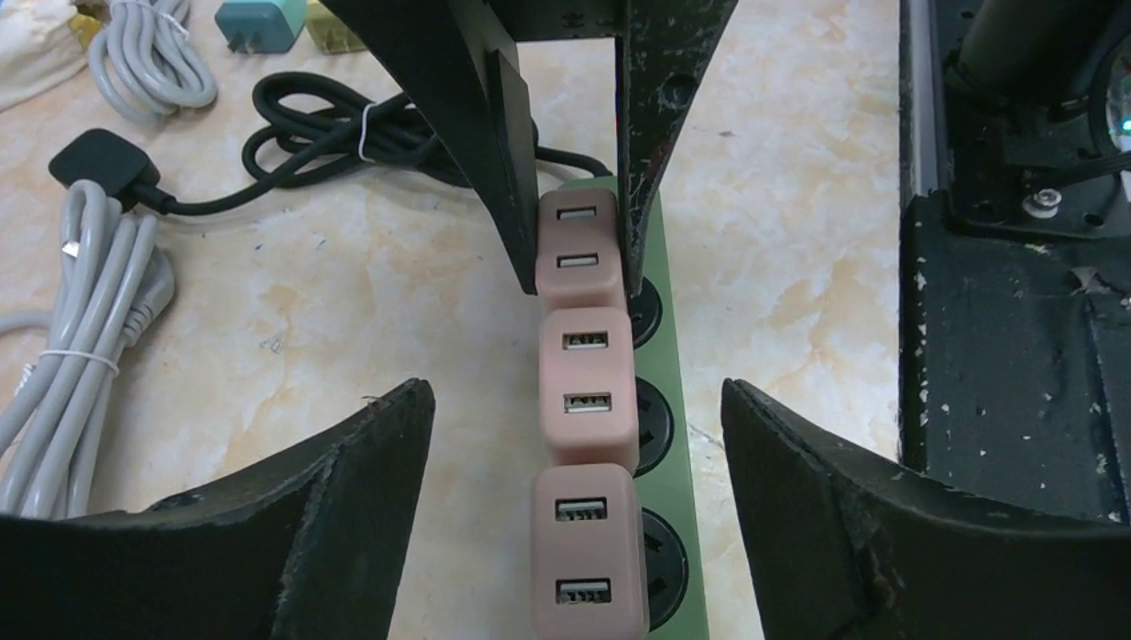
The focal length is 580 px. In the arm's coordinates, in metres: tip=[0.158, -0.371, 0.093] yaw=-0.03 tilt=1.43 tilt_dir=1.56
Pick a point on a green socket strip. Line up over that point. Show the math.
Green socket strip: pixel (666, 492)
Spot straight below the gripper: (576, 399)
Offset right in the image: about 0.022 m
Offset up in the image: about -0.012 m
Image right, in the arm's axes = (cos(yaw), sin(yaw)) = (cos(-0.03), sin(-0.03)) = (1.000, -0.030)
Image up, in the arm's axes = (-sin(yaw), cos(yaw)) = (0.030, 1.000)
Move = offset right * image right + offset up * image up = 0.022 * (1.000, -0.030) + (-0.012) * (0.030, 1.000) = (0.022, -0.013) m
Target = tip + move = (0.158, -0.371) + (0.022, -0.013) = (0.180, -0.384) m
Length of the move = sqrt(0.022^2 + (-0.013)^2) = 0.026 m
Lined up to begin with (within 0.02 m)? 0.026 >= 0.02, so no
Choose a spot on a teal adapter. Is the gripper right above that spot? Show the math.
Teal adapter: pixel (264, 27)
Spot straight below the gripper: (576, 399)
Offset right in the image: about -0.207 m
Offset up in the image: about 0.287 m
Image right, in the arm's axes = (cos(yaw), sin(yaw)) = (cos(-0.03), sin(-0.03)) = (1.000, -0.030)
Image up, in the arm's axes = (-sin(yaw), cos(yaw)) = (0.030, 1.000)
Move = offset right * image right + offset up * image up = -0.207 * (1.000, -0.030) + 0.287 * (0.030, 1.000) = (-0.198, 0.293) m
Target = tip + move = (0.158, -0.371) + (-0.198, 0.293) = (-0.040, -0.078) m
Length of the move = sqrt((-0.198)^2 + 0.293^2) = 0.354 m
Lined up (within 0.02 m)? 0.354 >= 0.02, so no
